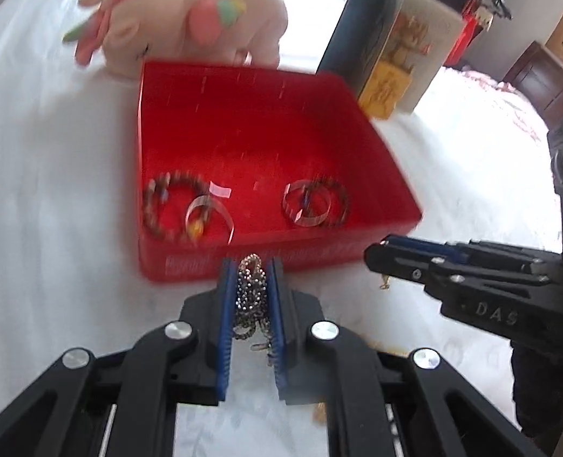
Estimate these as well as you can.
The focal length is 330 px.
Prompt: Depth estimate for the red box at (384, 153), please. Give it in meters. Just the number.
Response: 0.341

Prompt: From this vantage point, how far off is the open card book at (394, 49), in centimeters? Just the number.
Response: 43.2

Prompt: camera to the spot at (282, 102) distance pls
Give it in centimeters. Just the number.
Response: 41.2

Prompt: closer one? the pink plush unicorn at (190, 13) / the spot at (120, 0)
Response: spot at (120, 0)

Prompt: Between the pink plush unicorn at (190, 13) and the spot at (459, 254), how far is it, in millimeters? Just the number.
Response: 365

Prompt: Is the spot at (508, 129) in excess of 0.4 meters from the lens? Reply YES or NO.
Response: YES.

